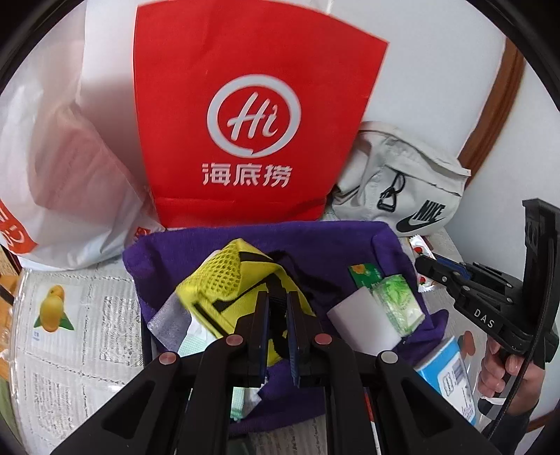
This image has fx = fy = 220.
1. depth check: the spot at (396, 223) beyond the spot at (298, 392)?
A) No
B) Yes
B) Yes
2. depth check: the spot at (191, 372) beyond the spot at (317, 296)?
A) Yes
B) No
B) No
3. depth check: the spot at (163, 122) beyond the spot at (215, 183)?
A) Yes
B) No
B) No
4. Could you work out the distance between the spot at (215, 183) and the spot at (191, 372)?
A) 8.2 centimetres
B) 19.7 centimetres
C) 12.7 centimetres
B) 19.7 centimetres
